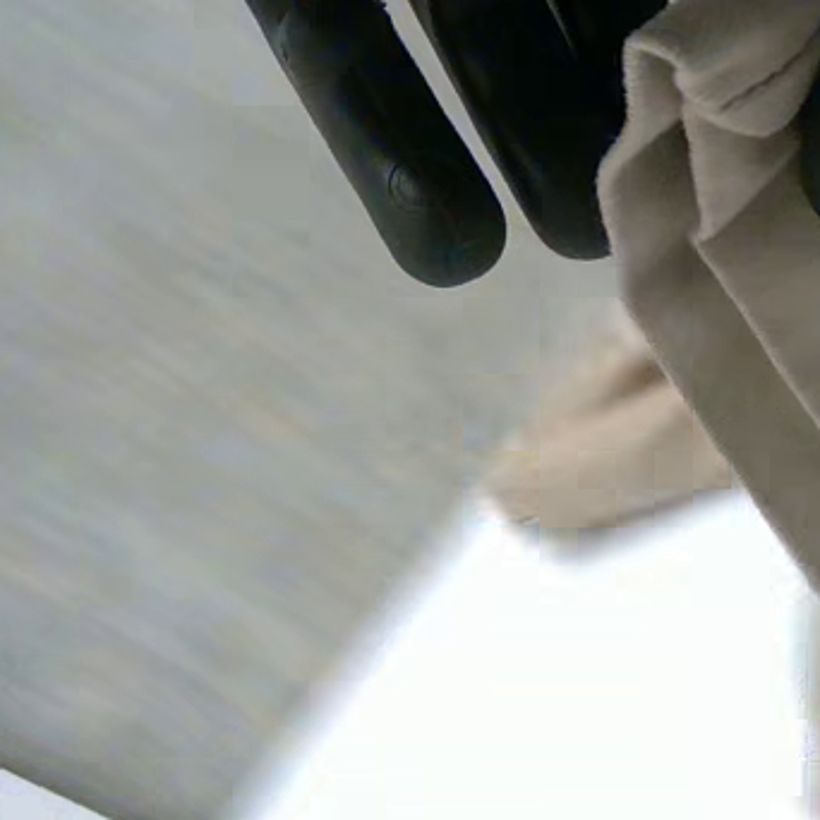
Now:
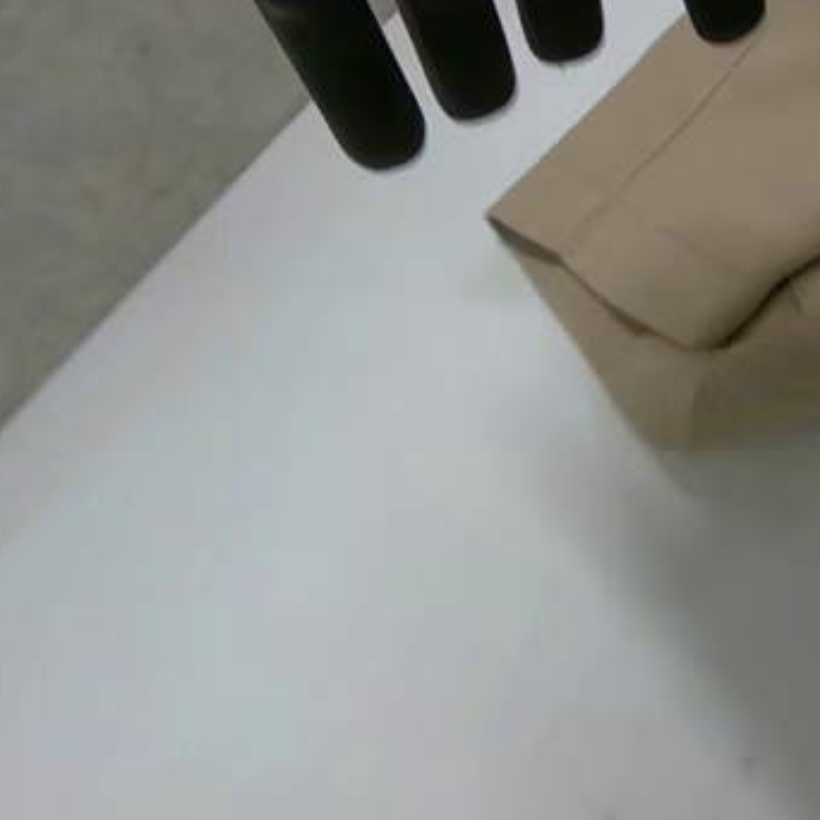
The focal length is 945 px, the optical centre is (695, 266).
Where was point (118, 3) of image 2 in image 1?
[409, 305]
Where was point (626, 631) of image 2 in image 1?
out of view
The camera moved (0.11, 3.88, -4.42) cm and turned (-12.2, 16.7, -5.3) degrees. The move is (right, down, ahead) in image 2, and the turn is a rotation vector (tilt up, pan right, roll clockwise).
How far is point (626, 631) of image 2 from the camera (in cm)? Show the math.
In image 1: out of view, so can't triangulate
Depth by eye ≈ 25.1 cm
